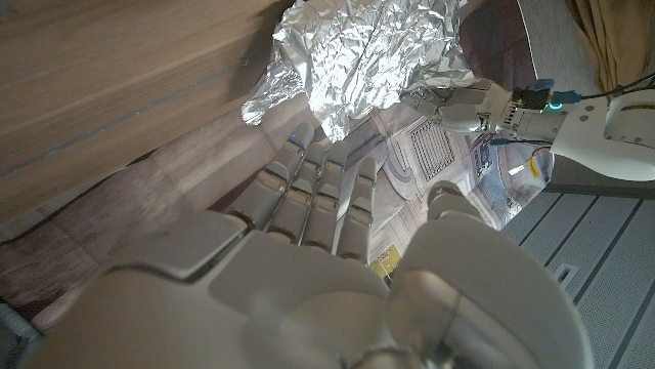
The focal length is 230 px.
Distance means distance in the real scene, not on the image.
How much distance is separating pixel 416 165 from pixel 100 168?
2.694 feet

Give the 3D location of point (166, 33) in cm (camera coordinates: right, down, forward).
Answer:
(-14.2, -12.6, 19.5)

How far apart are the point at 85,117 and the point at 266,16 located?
0.222 m

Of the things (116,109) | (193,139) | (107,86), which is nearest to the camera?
(107,86)

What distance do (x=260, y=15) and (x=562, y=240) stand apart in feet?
7.094

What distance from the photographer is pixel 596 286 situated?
50.09 inches

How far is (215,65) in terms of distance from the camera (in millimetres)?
300

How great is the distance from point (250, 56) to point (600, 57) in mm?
1989

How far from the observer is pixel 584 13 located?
4.155ft

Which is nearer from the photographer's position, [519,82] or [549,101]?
[549,101]

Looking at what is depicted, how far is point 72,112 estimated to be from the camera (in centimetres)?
22.6

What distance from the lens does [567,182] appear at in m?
1.866

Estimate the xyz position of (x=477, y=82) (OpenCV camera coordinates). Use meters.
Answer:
(0.249, -0.173, 0.389)

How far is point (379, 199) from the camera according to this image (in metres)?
0.759

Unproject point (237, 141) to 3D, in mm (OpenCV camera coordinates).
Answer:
(-243, -121, 589)

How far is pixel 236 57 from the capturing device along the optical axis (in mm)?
315

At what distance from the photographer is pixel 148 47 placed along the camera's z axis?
0.654 ft

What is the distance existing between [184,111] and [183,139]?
176mm

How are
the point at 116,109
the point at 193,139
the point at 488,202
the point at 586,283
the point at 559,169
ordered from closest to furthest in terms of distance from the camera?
the point at 116,109 → the point at 193,139 → the point at 488,202 → the point at 586,283 → the point at 559,169

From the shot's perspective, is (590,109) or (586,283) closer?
(590,109)

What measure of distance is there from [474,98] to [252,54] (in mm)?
359

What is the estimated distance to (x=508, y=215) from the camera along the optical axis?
3.136ft

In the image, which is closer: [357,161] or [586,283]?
[357,161]
